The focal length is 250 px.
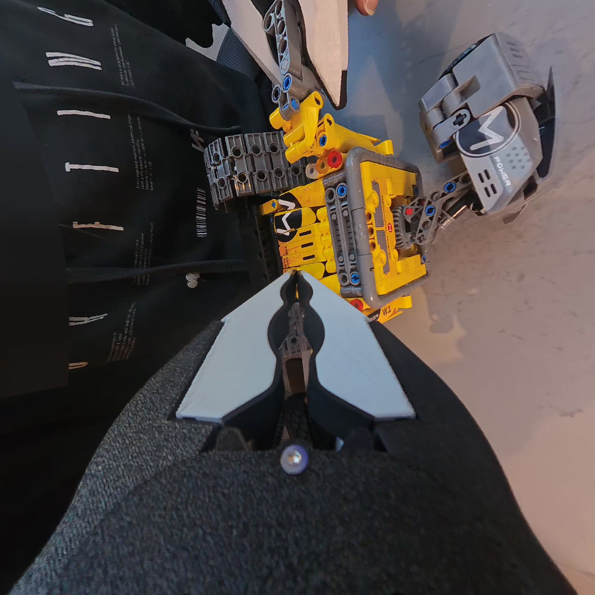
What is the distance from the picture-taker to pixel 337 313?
3.93 inches

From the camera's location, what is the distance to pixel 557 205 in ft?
0.486

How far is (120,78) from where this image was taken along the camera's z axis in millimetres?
205

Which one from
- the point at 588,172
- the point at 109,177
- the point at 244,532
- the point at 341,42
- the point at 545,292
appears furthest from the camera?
the point at 109,177

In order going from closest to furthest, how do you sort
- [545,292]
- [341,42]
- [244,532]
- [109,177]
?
[244,532], [341,42], [545,292], [109,177]

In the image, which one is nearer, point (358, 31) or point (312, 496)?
point (312, 496)

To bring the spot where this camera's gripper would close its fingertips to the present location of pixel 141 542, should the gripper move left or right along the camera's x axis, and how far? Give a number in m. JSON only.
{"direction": "left", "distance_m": 0.026}

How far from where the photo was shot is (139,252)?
214 mm

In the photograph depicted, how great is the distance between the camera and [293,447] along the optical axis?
0.054 m

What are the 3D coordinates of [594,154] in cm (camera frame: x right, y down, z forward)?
(16.0, -7.7, 13.4)

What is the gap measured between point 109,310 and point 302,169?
0.188 m

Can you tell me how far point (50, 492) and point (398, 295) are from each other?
301mm

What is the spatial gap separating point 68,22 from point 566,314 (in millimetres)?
416

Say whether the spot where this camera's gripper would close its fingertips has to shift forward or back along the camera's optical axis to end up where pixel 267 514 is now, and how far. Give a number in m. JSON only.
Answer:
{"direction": "back", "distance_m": 0.109}

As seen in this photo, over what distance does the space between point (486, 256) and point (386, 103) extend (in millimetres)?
143

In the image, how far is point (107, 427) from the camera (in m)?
0.223

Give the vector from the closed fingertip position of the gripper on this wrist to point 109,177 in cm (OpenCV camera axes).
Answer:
(-14.9, -8.0, 4.5)

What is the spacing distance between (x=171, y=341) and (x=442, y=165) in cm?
26.8

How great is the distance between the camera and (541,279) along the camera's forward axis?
161 millimetres

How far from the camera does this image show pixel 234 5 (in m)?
0.128

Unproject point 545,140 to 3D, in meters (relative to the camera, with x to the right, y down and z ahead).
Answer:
(0.100, -0.063, 0.100)

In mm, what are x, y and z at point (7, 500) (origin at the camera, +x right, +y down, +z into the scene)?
(-211, 148, 182)

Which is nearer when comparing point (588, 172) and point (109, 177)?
point (588, 172)

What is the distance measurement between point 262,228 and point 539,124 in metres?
0.148

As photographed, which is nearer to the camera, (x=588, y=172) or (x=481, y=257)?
(x=588, y=172)

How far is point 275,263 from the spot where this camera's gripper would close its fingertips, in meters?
0.039

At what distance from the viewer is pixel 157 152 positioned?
0.216m
